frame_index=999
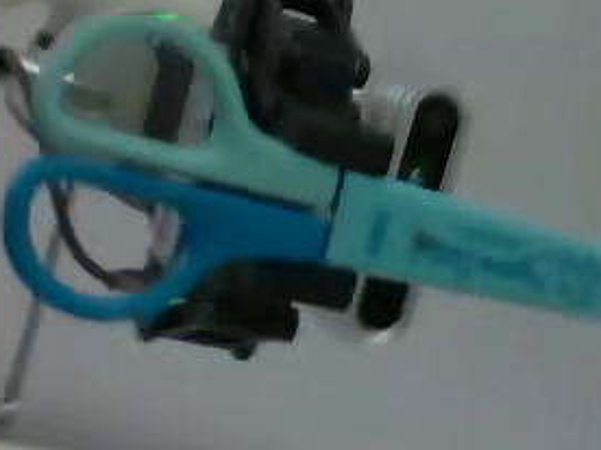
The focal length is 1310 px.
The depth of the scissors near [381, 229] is 306 millimeters.
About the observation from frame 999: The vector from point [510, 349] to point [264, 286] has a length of 584 millimeters.
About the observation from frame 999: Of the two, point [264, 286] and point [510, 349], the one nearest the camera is point [264, 286].
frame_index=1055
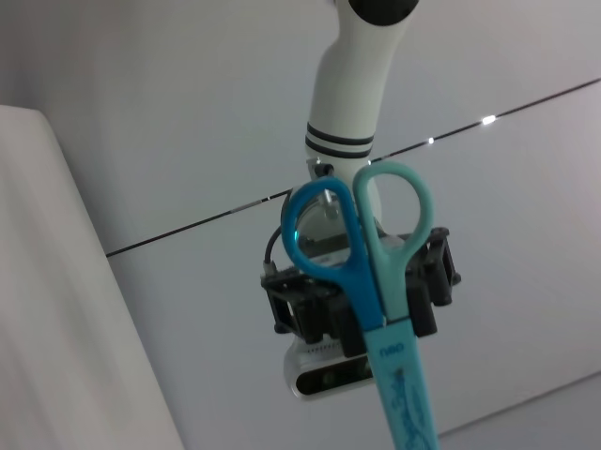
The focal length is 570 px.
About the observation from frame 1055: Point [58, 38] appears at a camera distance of 678 millimeters.
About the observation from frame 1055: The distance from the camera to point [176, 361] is 789 millimeters.
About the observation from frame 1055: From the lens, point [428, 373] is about 828 millimeters away.
